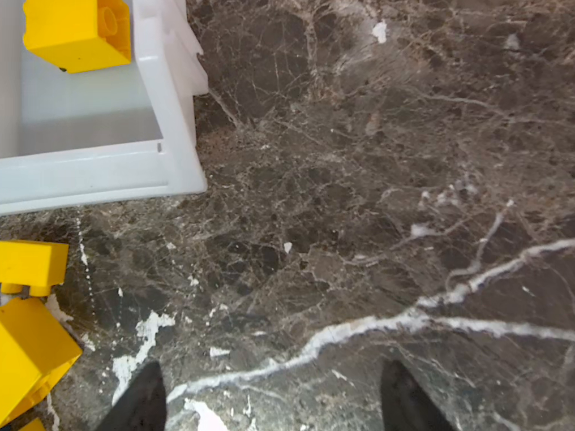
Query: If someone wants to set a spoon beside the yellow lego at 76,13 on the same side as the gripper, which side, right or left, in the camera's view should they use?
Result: right
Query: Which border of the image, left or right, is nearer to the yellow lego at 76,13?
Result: left
